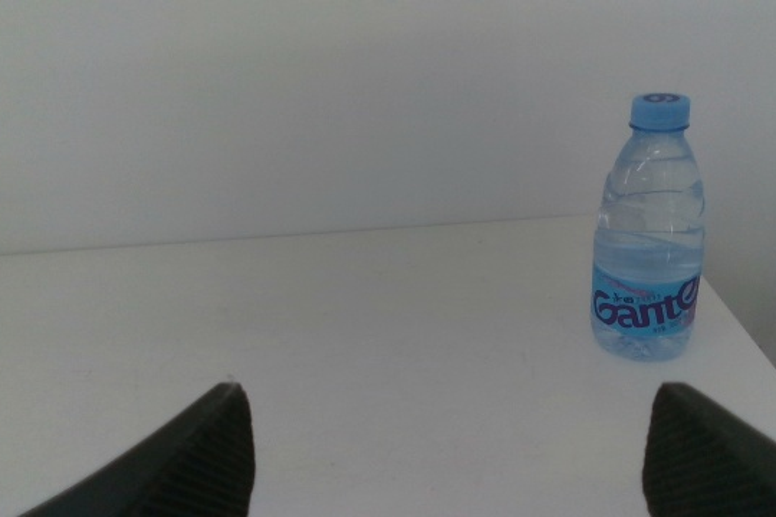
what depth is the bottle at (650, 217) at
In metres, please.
0.375 metres
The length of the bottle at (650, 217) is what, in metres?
0.159 metres
